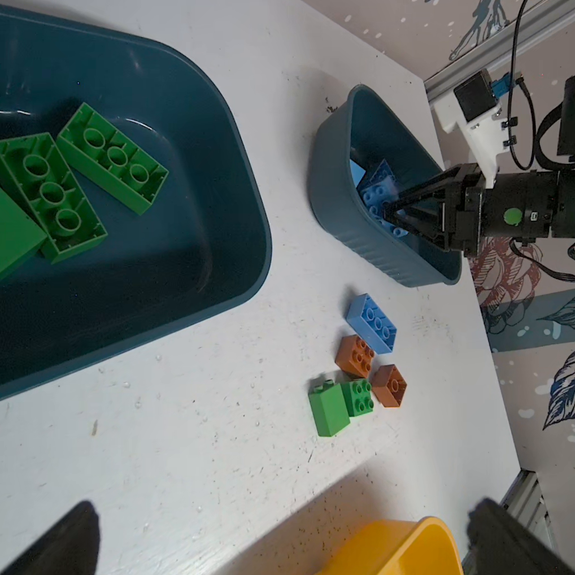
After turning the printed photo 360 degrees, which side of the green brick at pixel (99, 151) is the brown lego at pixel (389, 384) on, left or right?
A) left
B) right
B) right
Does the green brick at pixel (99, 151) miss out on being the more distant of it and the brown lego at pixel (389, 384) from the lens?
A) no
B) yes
B) yes
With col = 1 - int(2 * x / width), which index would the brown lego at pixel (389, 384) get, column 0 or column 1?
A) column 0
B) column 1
A) column 0
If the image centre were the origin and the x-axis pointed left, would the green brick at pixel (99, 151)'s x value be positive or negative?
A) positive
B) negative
A) positive
